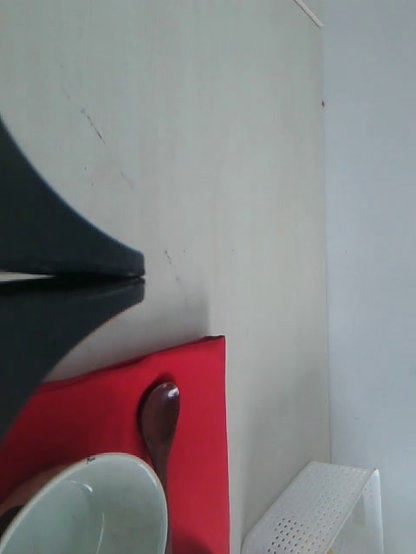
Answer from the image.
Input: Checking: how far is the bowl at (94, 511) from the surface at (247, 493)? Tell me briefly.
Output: About 24.4cm, straight-line.
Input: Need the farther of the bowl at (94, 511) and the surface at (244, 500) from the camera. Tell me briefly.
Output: I think the surface at (244, 500).
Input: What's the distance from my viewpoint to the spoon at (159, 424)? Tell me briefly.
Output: 35.1cm or so.
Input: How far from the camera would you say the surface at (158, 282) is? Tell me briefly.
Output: Approximately 38.1cm.
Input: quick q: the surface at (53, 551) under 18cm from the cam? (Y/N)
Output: N
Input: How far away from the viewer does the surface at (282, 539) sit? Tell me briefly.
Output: Roughly 46.8cm from the viewpoint.
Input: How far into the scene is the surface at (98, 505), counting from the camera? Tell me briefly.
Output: I'd estimate 29.9cm.
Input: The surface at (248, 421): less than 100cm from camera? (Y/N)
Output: Y
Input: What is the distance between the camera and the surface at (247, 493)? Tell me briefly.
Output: I'd say 49.5cm.
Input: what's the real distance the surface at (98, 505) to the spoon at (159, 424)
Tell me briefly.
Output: Somewhere around 7.2cm.
